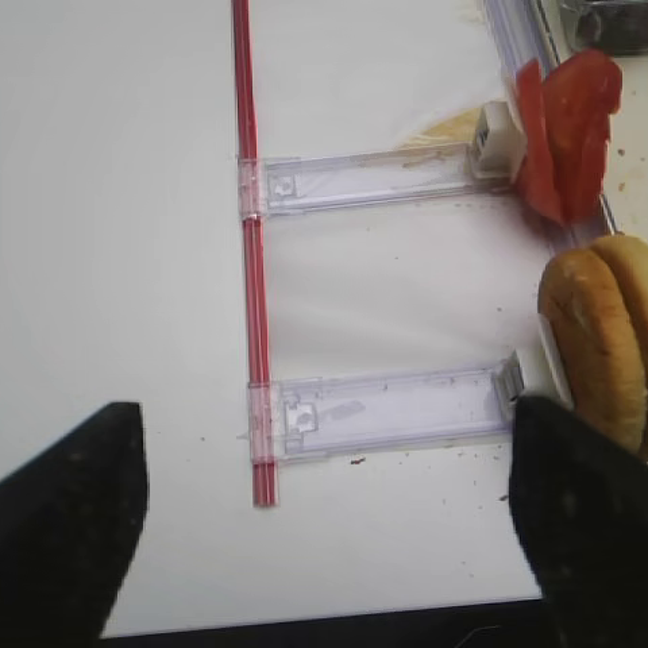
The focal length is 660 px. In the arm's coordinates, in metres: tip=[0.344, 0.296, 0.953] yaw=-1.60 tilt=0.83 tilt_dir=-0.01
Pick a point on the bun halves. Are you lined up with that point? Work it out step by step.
Bun halves: at (627, 344)
Going straight down, the gripper lands at: (333, 546)
Offset right in the image ≈ 0.104 m
Offset up in the image ≈ 0.056 m
Image right, in the arm's axes = (cos(yaw), sin(yaw)) = (cos(-1.60), sin(-1.60)) = (-0.029, -1.000)
Image up, in the arm's axes = (-sin(yaw), cos(yaw)) = (1.000, -0.029)
Move = offset right × image right + offset up × image up = 0.104 × (-0.029, -1.000) + 0.056 × (1.000, -0.029) = (0.053, -0.106) m
Target = tip + move = (0.344, 0.296) + (0.053, -0.106) = (0.397, 0.190) m
Length of the move = √(0.053² + (-0.106)²) = 0.119 m
Lined up (within 0.02 m)? 0.119 ≥ 0.02, so no
